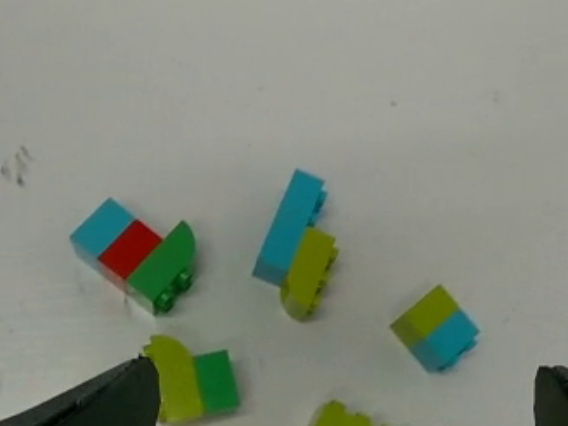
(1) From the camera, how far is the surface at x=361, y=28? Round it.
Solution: 50cm
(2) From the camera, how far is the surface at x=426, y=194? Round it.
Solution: 46cm
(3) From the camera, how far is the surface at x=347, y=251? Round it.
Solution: 43cm
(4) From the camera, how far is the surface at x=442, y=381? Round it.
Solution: 41cm
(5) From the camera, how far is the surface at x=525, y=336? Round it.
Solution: 43cm
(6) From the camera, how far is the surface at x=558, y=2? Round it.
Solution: 55cm
